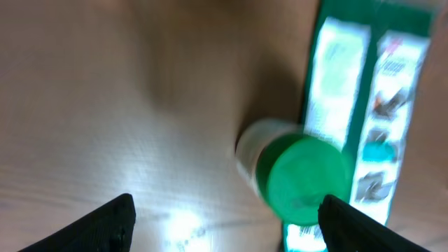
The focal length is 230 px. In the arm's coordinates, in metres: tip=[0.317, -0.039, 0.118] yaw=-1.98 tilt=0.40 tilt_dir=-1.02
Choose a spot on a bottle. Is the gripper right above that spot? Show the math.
Bottle: pixel (301, 178)
Going straight down, the gripper lands at: (193, 144)
Offset right in the image ≈ 0.067 m
Offset up in the image ≈ -0.010 m
Image right, in the arm's axes = (cos(yaw), sin(yaw)) = (cos(-1.98), sin(-1.98)) = (-0.398, -0.917)
Image up, in the arm's axes = (-sin(yaw), cos(yaw)) = (0.917, -0.398)
Move = offset right × image right + offset up × image up = 0.067 × (-0.398, -0.917) + (-0.010) × (0.917, -0.398) = (-0.036, -0.057) m
Goal = tip + move = (0.317, -0.039) + (-0.036, -0.057) = (0.281, -0.096) m
Length of the move = √((-0.036)² + (-0.057)²) = 0.067 m
Lined up (within 0.02 m)? 0.067 ≥ 0.02, so no
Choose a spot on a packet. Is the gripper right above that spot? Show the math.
Packet: pixel (364, 105)
Going straight down, the gripper lands at: (193, 144)
Offset right in the image ≈ 0.178 m
Offset up in the image ≈ 0.037 m
Image right, in the arm's axes = (cos(yaw), sin(yaw)) = (cos(-1.98), sin(-1.98)) = (-0.398, -0.917)
Image up, in the arm's axes = (-sin(yaw), cos(yaw)) = (0.917, -0.398)
Move = offset right × image right + offset up × image up = 0.178 × (-0.398, -0.917) + 0.037 × (0.917, -0.398) = (-0.037, -0.178) m
Goal = tip + move = (0.317, -0.039) + (-0.037, -0.178) = (0.280, -0.217) m
Length of the move = √((-0.037)² + (-0.178)²) = 0.182 m
Lined up (within 0.02 m)? 0.182 ≥ 0.02, so no
